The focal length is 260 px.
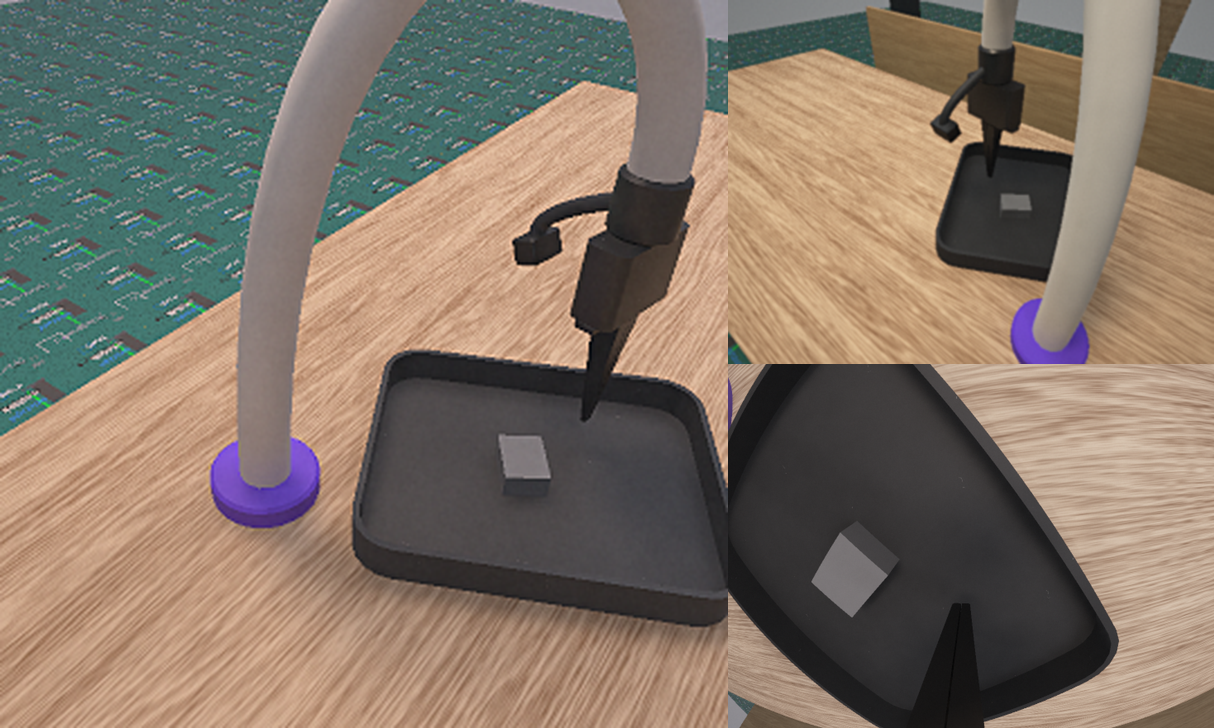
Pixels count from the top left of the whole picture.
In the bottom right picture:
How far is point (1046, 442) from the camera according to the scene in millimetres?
128

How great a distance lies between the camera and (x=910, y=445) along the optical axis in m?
0.132

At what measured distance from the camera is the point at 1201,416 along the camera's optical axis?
4.16 inches

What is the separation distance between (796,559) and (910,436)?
0.131 m

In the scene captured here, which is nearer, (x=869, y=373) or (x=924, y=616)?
(x=869, y=373)

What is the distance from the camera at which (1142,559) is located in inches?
5.91

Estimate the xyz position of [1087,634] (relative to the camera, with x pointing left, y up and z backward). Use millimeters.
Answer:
(-88, -69, -175)

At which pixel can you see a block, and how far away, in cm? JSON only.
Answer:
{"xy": [853, 568], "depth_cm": 14.1}

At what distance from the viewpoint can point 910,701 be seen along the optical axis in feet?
0.744

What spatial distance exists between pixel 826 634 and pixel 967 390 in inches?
8.77

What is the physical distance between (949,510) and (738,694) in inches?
26.30

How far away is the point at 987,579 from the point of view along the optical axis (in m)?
0.161

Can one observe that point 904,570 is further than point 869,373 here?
Yes

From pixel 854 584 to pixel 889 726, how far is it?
173 mm

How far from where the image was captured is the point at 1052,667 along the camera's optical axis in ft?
0.591

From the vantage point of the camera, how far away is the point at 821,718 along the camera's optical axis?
0.291 meters

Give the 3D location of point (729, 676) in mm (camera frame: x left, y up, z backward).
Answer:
(505, -268, -314)

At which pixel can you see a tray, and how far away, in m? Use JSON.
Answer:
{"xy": [922, 501], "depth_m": 0.144}
